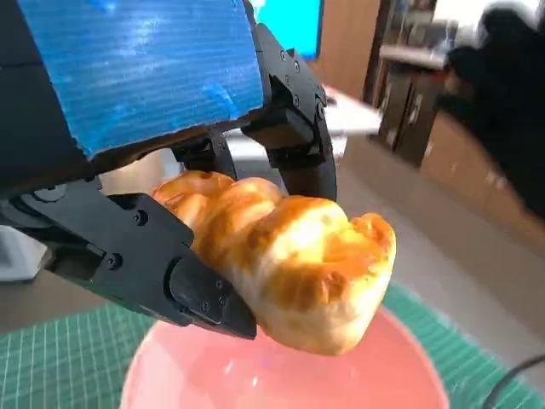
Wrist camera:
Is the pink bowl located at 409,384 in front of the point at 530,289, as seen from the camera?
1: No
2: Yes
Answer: 2
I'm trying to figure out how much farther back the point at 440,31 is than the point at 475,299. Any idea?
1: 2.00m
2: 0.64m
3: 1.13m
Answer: 3
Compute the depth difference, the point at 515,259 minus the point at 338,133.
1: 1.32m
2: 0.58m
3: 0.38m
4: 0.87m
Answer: 2
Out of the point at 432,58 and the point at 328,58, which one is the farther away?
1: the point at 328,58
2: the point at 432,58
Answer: 1
